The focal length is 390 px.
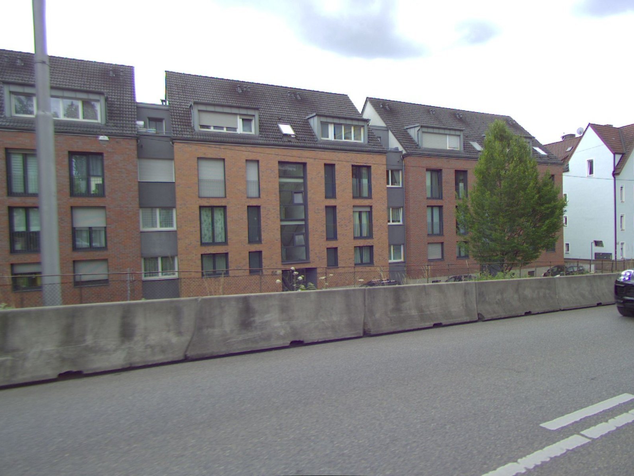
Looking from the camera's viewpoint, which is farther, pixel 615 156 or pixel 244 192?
pixel 615 156

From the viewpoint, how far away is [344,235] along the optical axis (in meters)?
27.2

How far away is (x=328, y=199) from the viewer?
26646 mm

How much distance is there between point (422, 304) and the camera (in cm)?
778

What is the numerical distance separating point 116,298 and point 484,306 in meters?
19.8

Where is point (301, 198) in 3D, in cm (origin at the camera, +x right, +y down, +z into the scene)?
(-101, -255, 2640)

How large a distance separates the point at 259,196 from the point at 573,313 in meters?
19.0

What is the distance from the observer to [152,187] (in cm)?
2291

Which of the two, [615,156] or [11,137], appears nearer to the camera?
[11,137]

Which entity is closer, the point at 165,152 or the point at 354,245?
the point at 165,152

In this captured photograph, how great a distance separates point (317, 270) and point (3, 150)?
59.3ft

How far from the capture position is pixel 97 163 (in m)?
21.6

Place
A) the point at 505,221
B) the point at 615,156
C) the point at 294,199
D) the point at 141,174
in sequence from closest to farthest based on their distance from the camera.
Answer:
1. the point at 505,221
2. the point at 141,174
3. the point at 294,199
4. the point at 615,156

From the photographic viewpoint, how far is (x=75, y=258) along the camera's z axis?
20934mm

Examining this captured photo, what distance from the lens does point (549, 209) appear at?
15.7 m

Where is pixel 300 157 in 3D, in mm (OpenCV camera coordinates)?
(-1094, -5117, 25830)

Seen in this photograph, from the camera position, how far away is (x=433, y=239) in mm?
30657

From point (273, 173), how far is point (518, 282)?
18222 millimetres

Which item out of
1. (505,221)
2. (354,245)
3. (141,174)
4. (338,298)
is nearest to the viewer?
(338,298)

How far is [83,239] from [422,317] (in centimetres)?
2013

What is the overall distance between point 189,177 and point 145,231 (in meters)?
3.94

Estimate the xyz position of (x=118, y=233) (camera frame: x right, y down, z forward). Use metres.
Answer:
(-10.87, -0.24, 21.58)

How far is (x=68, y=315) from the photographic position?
16.0ft
